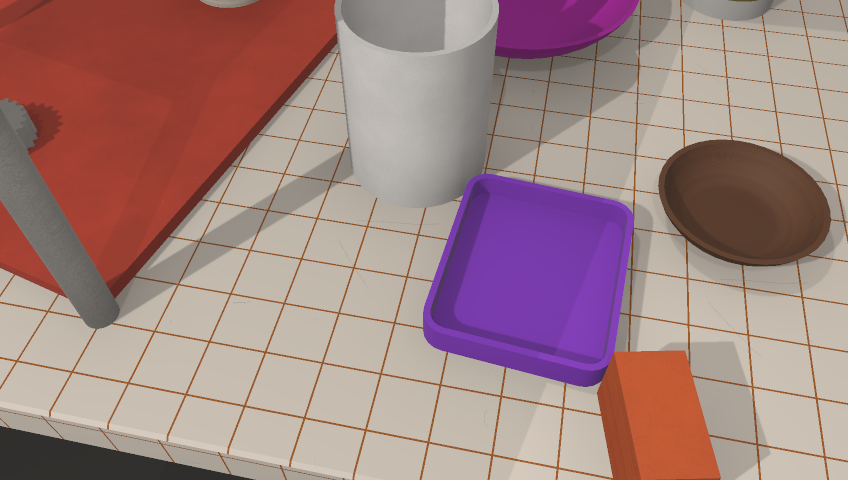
Tell me how far into the scene the bowl at (x=743, y=203) sits, measured from the camera. Answer in centimetres.
About 38.8 cm.
Is it point (x=513, y=333) or point (x=57, y=108) that's farther from the camera?
Point (x=57, y=108).
How far away does the tray at (x=532, y=279) sit from the point where this was shot? Answer in centimetres.
About 35.8 cm.
What's the range from the camera to point (x=520, y=306)? Answer in centimetres.
About 34.8 cm.
Distance of point (x=520, y=306) relative to point (x=586, y=463)? Answer in centimetres.
About 7.9 cm.
Estimate the distance from the camera to point (x=622, y=242). Answer in centimetres.
About 36.5 cm.
How much distance separates the camera from point (x=637, y=113)? Answer in centimetres.
About 43.8 cm.
From where this photo was taken, how far away is point (x=203, y=62)? Answer in centimetres.
About 45.3 cm.
